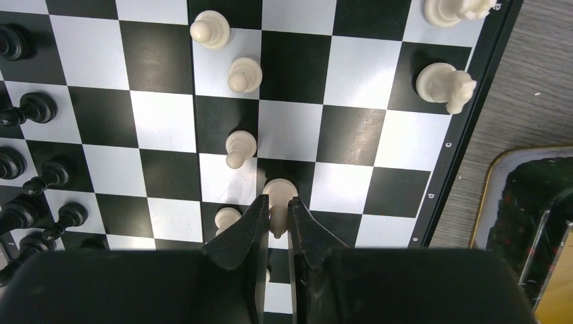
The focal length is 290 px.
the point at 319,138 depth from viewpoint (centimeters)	15
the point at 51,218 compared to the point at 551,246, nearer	point at 551,246
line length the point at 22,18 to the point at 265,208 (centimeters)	14
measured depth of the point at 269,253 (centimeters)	19
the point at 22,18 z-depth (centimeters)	13
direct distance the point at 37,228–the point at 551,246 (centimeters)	29
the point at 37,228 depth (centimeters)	19
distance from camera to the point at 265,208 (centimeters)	12
